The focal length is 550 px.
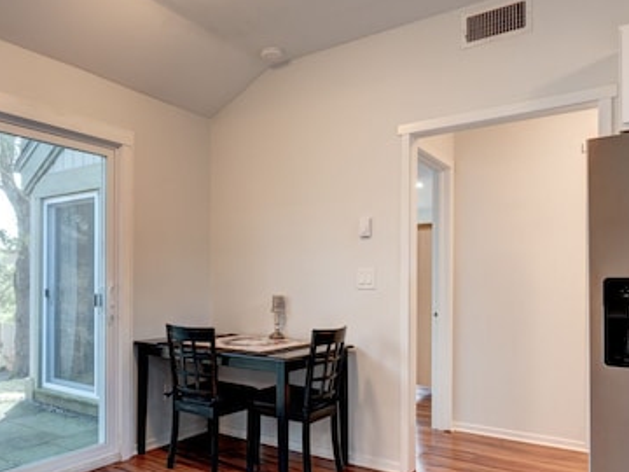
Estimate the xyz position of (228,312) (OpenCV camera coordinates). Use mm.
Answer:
(-680, 594, 4162)

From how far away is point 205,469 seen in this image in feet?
10.9

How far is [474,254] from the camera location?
471cm

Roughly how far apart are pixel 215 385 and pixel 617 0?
113 inches

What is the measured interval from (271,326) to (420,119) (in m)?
1.71

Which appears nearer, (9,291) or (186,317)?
(9,291)

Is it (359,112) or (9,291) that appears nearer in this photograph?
(9,291)

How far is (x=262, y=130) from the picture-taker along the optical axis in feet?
13.5

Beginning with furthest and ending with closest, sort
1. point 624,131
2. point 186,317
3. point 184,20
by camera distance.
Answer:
1. point 186,317
2. point 184,20
3. point 624,131

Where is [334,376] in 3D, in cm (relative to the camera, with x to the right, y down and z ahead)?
(11, 87, 339)

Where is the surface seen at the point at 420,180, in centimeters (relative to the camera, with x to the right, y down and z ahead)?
(104, -54, 604)

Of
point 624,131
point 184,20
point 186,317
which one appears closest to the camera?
point 624,131

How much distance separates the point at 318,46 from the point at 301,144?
64cm

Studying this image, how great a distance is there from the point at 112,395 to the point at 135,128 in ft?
5.98

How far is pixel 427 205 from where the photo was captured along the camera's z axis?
629cm

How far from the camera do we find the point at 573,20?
10.4 ft

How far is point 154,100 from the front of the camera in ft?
12.6

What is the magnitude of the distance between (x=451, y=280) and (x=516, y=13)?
209 cm

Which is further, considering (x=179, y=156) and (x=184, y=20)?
(x=179, y=156)

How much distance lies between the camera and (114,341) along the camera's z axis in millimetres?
3421

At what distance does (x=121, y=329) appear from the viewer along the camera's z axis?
3.45 metres

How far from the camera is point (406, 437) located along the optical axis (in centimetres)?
347

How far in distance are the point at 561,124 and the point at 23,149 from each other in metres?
3.75
